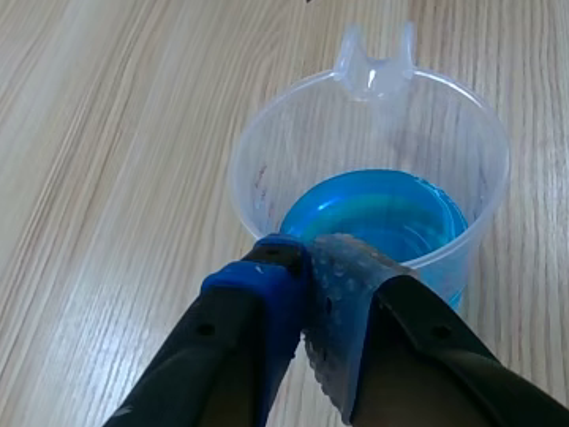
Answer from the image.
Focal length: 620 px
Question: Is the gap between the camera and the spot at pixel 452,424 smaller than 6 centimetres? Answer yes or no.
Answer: no

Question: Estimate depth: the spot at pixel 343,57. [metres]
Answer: 0.243 metres

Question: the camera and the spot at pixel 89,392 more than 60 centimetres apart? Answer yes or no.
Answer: no

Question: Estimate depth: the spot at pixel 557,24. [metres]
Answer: 0.363 metres

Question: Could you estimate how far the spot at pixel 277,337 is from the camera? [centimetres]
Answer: 11.3 centimetres

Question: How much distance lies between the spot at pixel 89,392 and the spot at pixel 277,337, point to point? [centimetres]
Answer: 18.7 centimetres

